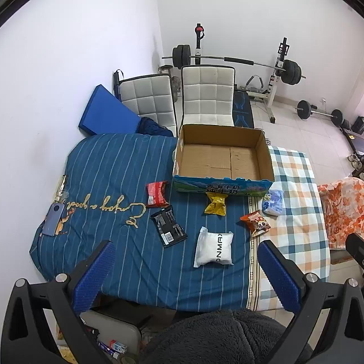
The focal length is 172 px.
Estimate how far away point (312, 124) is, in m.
1.90
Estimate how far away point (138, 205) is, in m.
0.61
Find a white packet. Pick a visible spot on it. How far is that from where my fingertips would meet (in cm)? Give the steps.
Where the fingertips would meet: at (185, 234), depth: about 13.1 cm
White packet: at (214, 249), depth: about 47.8 cm
Ahead = object depth - fingertip depth = 47.8 - 13.1 = 34.7 cm
Right of the fingertips: about 8.3 cm
Down from the fingertips: about 14.1 cm
Straight-line distance = sqrt(ahead^2 + right^2 + down^2) = sqrt(34.7^2 + 8.3^2 + 14.1^2) = 38.4 cm
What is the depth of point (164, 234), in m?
0.55
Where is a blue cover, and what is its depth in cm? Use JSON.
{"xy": [118, 179], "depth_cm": 66.0}
